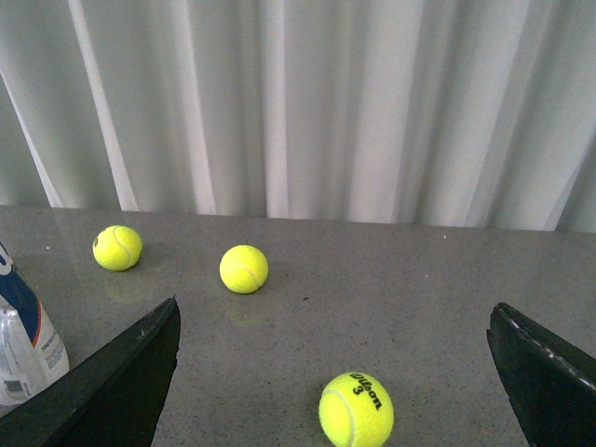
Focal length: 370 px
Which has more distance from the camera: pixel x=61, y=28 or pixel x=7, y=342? Pixel x=61, y=28
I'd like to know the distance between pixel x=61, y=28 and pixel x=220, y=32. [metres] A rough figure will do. About 0.26 meters
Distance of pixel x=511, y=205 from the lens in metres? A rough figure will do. About 0.71 meters
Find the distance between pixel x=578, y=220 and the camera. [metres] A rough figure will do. About 0.70 meters
